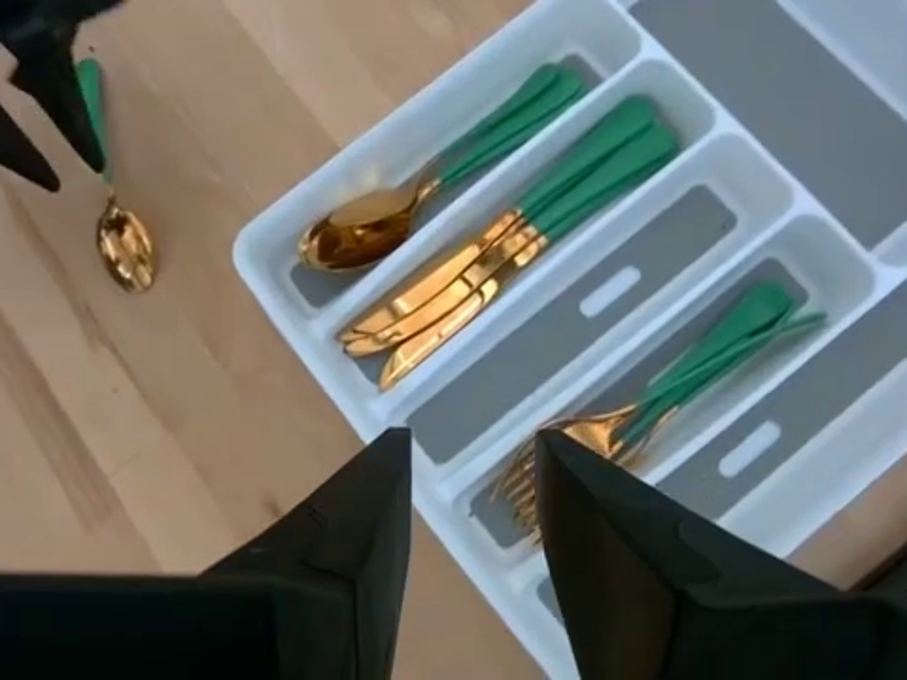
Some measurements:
Operator: Which horizontal direction in the image must a gripper holding the green handle at (x=492, y=144) go to deliver it to the teal handle at (x=630, y=119), right or left?
Robot: right
Operator: If the left half of the photo were blacked out, could you still see the teal handle at (x=630, y=119)?
Robot: yes
